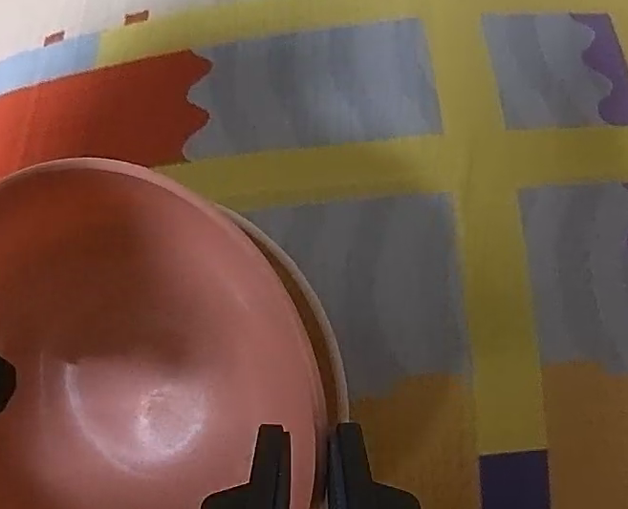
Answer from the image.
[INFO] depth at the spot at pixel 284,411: 15.3 cm
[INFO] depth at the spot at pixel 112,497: 16.9 cm
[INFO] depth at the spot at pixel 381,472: 19.1 cm
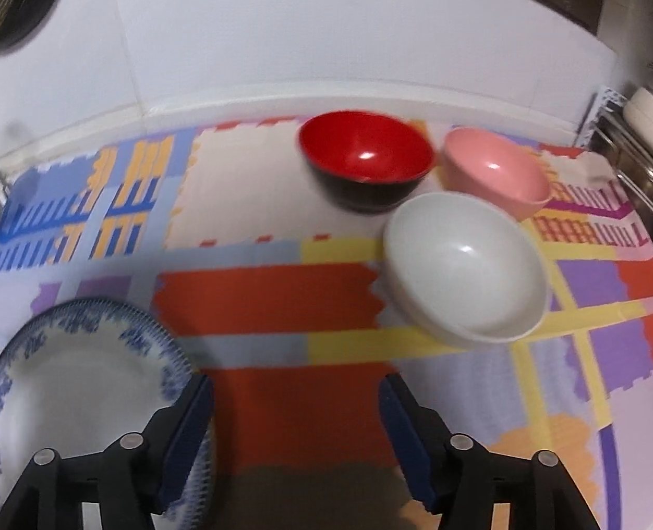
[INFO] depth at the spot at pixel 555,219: 33.0 cm
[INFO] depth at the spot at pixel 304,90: 37.7 cm
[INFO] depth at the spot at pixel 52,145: 33.4 cm
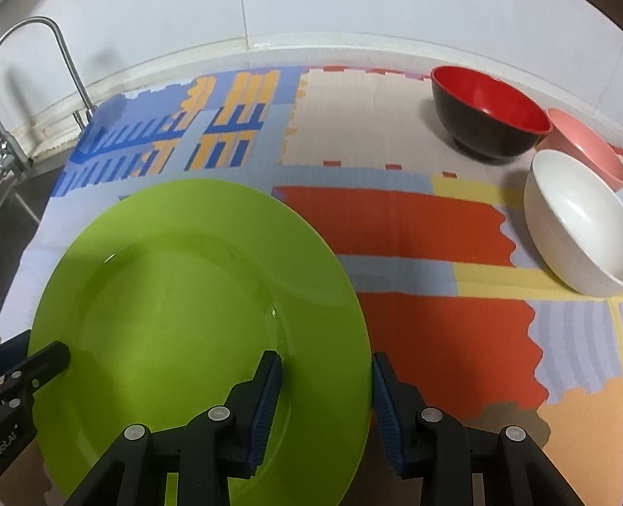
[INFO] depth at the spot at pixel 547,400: 11.7 cm
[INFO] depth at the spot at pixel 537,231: 15.6 cm
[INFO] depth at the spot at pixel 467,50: 29.2 cm
